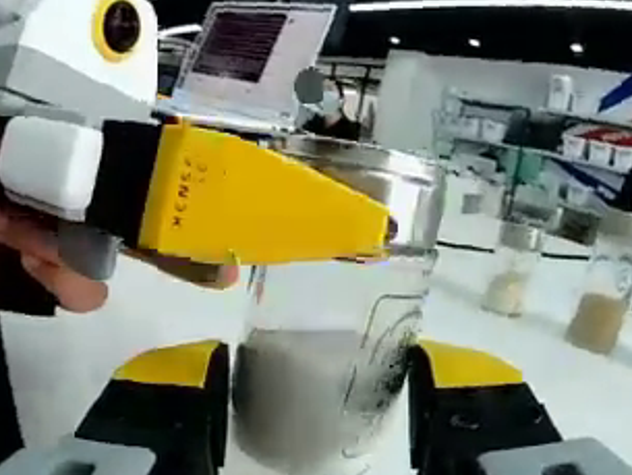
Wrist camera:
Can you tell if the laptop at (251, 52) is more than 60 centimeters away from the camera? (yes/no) yes
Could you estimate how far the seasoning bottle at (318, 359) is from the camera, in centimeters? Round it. It's 10 centimeters away.
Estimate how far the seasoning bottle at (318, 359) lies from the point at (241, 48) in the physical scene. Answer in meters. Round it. About 0.83 meters apart.
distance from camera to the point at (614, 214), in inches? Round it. About 12 inches.
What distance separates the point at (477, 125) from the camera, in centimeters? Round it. It's roughly 529 centimeters from the lens.
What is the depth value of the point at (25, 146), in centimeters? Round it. That's 9 centimeters.
